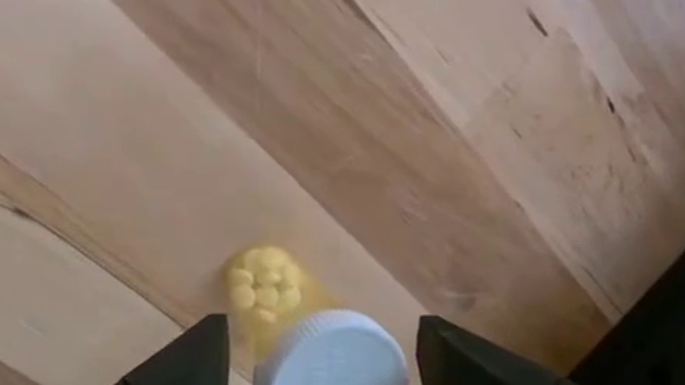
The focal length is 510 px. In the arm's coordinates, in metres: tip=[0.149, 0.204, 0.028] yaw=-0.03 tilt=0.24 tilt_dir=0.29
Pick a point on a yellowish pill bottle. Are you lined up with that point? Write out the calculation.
Yellowish pill bottle: at (330, 373)
Going straight down, the gripper lands at: (328, 333)
Offset right in the image: about -0.006 m
Offset up in the image: about 0.003 m
Image right, in the arm's axes = (cos(yaw), sin(yaw)) = (cos(-0.03), sin(-0.03)) = (1.000, -0.030)
Image up, in the arm's axes = (-sin(yaw), cos(yaw)) = (0.030, 1.000)
Move = offset right * image right + offset up * image up = -0.006 * (1.000, -0.030) + 0.003 * (0.030, 1.000) = (-0.006, 0.003) m
Target = tip + move = (0.149, 0.204) + (-0.006, 0.003) = (0.143, 0.207) m
Length of the move = sqrt((-0.006)^2 + 0.003^2) = 0.007 m
Lined up (within 0.02 m)? 0.007 < 0.02, so yes
